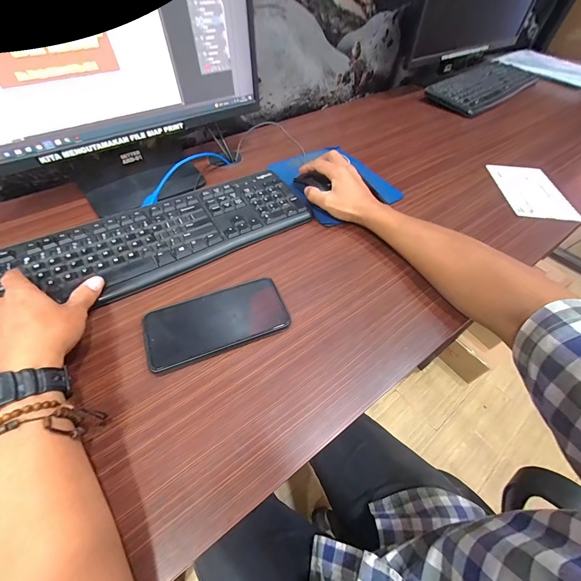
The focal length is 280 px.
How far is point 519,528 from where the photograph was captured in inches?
8.68

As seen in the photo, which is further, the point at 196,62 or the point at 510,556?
the point at 196,62

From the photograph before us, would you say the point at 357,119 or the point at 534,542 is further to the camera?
the point at 357,119

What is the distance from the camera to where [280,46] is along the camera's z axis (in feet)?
1.98

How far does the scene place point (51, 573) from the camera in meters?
0.16

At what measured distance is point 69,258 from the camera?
0.37 m

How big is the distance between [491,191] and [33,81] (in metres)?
0.74

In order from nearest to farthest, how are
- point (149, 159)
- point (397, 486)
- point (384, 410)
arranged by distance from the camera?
1. point (397, 486)
2. point (149, 159)
3. point (384, 410)

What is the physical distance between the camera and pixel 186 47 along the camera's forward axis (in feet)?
1.36

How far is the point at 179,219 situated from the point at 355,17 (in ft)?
2.18

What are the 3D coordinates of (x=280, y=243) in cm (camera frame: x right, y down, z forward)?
(-1.5, -7.1, 42.1)

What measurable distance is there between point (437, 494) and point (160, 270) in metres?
0.54

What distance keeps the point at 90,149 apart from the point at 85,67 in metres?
0.10

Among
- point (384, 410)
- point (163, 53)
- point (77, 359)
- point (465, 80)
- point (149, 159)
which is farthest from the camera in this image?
point (384, 410)

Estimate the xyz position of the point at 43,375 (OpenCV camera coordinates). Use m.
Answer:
(-0.200, 0.069, 0.224)

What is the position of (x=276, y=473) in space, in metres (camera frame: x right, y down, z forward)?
(-0.012, 0.166, 0.251)

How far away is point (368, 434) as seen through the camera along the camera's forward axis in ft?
1.83

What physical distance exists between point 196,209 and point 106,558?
397mm

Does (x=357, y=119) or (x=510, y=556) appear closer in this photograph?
(x=510, y=556)

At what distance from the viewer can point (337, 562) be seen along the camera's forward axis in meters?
0.37

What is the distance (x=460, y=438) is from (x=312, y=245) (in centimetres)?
97.2

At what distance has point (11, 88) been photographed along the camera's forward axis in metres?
0.34

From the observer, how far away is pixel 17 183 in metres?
0.49
